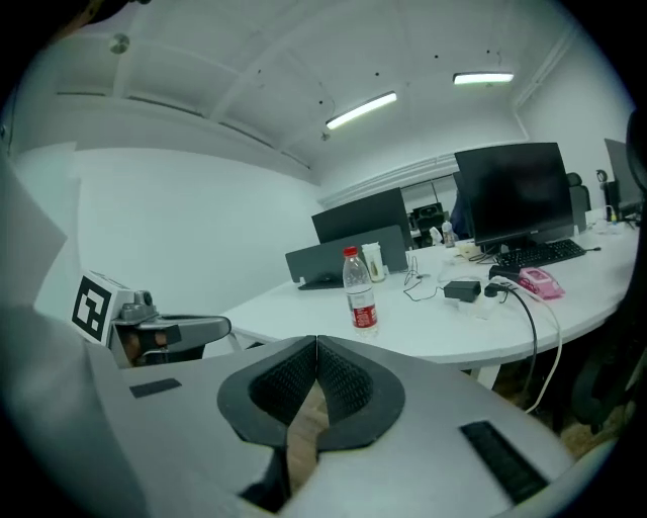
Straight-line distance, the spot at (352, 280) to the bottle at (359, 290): 0.03 metres.
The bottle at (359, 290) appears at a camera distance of 0.33 metres.
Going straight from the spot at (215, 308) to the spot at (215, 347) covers 0.41 metres.
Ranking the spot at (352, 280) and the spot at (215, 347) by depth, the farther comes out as the spot at (215, 347).
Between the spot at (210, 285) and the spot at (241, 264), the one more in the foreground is the spot at (210, 285).
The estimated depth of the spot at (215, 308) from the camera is 1.33 metres.
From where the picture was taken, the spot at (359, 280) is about 0.33 metres away.
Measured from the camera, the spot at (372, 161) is 2.92 metres away.
